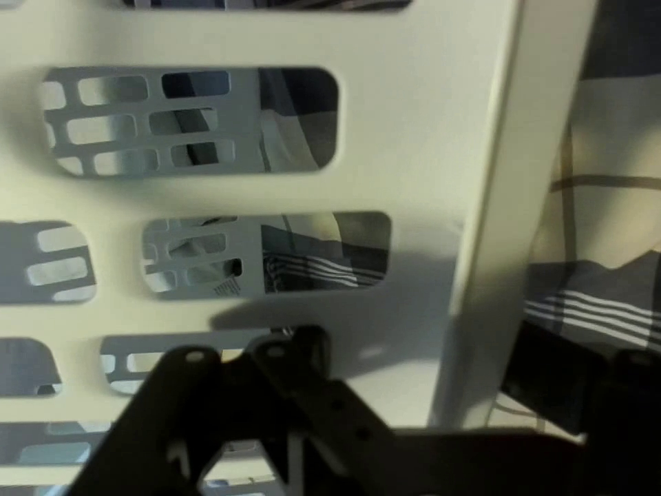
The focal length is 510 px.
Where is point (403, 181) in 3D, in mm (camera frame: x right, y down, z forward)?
(18, -16, 123)

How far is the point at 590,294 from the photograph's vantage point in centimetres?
43.1

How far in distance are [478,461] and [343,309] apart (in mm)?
59

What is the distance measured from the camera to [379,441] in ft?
0.278

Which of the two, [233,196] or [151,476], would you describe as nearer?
[151,476]

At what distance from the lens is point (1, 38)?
9.9 cm

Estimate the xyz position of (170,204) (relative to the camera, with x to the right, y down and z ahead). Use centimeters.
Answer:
(-3.9, -1.0, 12.0)

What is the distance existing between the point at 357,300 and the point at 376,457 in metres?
0.062

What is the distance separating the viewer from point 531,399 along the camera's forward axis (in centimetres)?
14.5

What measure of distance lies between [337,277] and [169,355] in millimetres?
407

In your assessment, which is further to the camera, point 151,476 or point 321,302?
point 321,302

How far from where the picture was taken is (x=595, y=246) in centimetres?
41.2

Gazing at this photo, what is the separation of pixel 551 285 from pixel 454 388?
0.338 m

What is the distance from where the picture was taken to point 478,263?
0.134 meters

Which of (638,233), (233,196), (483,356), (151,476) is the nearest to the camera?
(151,476)

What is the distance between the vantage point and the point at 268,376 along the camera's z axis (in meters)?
0.110

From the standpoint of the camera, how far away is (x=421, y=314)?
0.144 m

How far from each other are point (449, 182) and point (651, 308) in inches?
13.88

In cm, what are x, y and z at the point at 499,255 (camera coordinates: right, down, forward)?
(4.4, 0.2, 13.3)

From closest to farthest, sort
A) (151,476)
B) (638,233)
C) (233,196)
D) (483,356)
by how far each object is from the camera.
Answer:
(151,476) < (233,196) < (483,356) < (638,233)

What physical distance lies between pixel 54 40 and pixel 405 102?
2.91 inches

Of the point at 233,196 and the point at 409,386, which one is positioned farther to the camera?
the point at 409,386

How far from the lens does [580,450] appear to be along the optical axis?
8.4 cm
